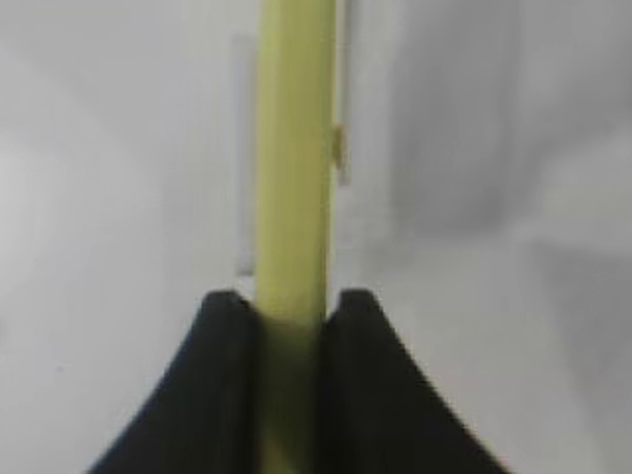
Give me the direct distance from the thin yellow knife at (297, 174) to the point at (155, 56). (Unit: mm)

approx. 46 millimetres

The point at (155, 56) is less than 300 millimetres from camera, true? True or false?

true

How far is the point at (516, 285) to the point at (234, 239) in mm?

approx. 45 millimetres

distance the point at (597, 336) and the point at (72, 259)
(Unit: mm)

approx. 84 millimetres

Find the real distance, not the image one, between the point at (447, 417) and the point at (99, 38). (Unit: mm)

approx. 77 millimetres

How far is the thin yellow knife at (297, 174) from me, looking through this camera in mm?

approx. 102 millimetres

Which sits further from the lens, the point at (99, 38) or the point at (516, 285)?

the point at (516, 285)

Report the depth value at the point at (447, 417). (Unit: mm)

approx. 90 millimetres

